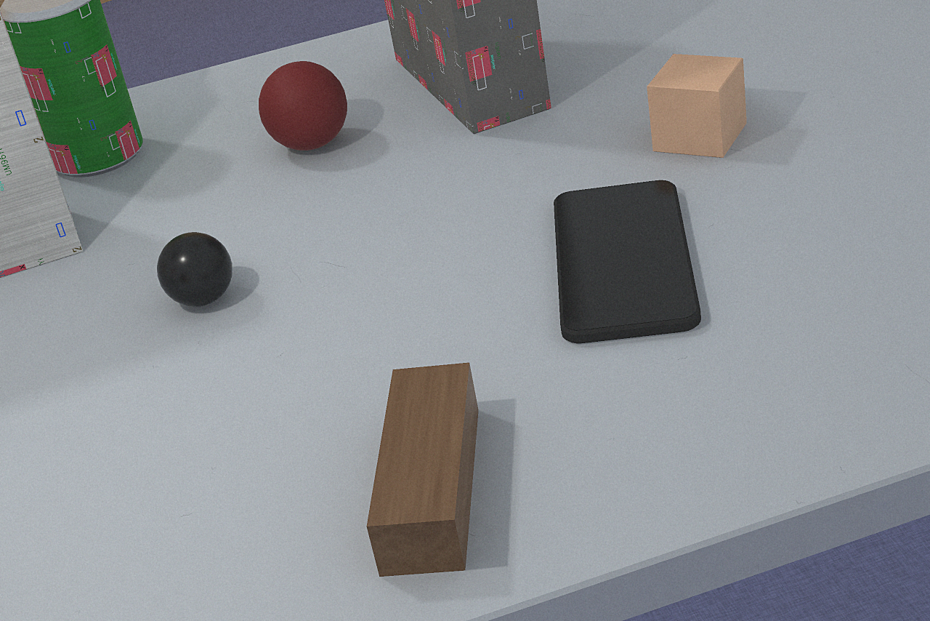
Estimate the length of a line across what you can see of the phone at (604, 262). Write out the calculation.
Physical size ~ 7.2 cm
Edges: (557, 268), (688, 253)
Size in the image = sqrt((688 - 557)**2 + (268 - 253)**2) = 132 px
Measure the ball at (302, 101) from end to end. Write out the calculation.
Physical size ~ 5.8 cm
Edges: (302, 61), (302, 150)
Size in the image = 150 - 61 = 89 px
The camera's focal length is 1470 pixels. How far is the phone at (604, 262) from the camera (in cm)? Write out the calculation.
Distance from the camera = focal length * physical size / size in the image = 1470 * 7.2 / 132 = 80.2 cm
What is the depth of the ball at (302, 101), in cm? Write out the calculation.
Distance from the camera = focal length * physical size / size in the image = 1470 * 5.8 / 89 = 95.8 cm
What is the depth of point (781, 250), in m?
0.80
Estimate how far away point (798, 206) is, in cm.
84.0
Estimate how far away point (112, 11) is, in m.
3.64
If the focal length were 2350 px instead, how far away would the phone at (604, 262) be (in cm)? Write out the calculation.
Distance from the camera = focal length * physical size / size in the image = 2350 * 7.2 / 132 = 128.2 cm
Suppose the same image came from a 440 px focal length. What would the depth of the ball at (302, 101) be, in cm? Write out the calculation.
Distance from the camera = focal length * physical size / size in the image = 440 * 5.8 / 89 = 28.7 cm
